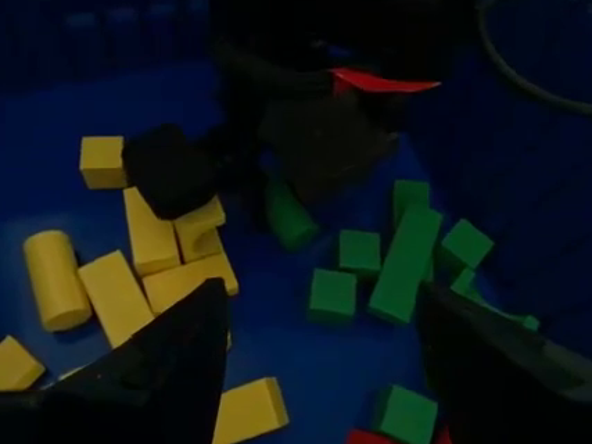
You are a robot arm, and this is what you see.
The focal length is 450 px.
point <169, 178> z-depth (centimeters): 24
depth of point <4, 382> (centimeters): 26
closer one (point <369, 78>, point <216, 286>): point <216, 286>
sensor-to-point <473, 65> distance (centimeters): 31
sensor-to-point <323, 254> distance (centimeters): 34
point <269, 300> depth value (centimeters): 32
